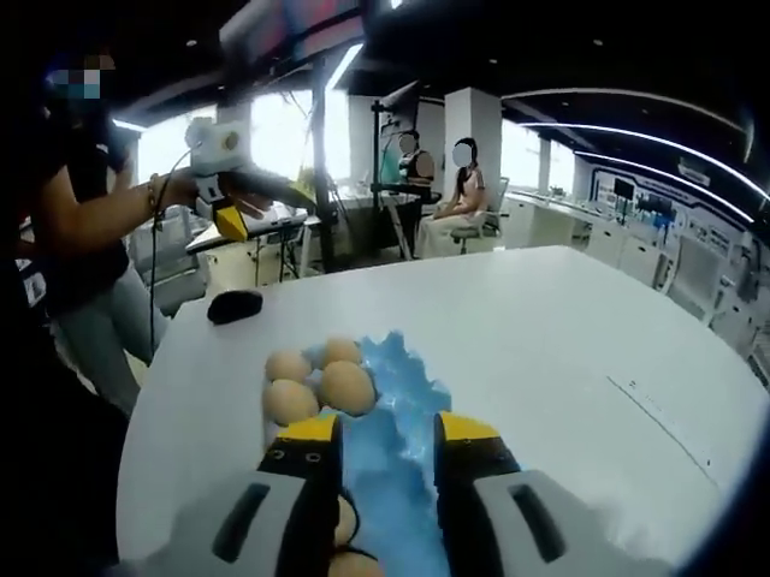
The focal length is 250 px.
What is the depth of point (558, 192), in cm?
456.9
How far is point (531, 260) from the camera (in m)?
0.61
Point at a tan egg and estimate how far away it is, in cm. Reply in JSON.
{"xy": [345, 384], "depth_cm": 18.6}
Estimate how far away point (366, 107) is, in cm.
347.1
